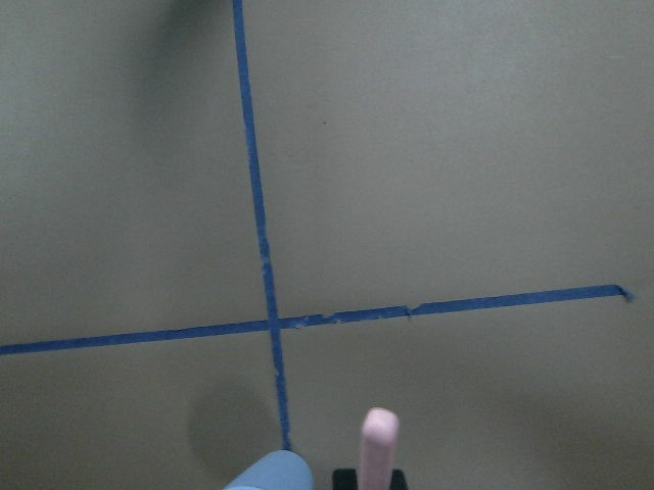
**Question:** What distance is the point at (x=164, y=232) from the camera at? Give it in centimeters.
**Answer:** About 45.4 cm from the camera.

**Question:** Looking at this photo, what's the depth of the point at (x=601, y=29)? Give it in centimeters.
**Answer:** Somewhere near 42.1 cm.

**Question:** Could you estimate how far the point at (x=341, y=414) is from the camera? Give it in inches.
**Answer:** It's 16.7 in away.

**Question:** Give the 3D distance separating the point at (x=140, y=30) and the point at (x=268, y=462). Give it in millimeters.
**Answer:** That's roughly 425 mm.

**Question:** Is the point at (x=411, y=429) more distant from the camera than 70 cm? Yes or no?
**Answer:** no

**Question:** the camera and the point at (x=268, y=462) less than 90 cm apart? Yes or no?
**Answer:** yes

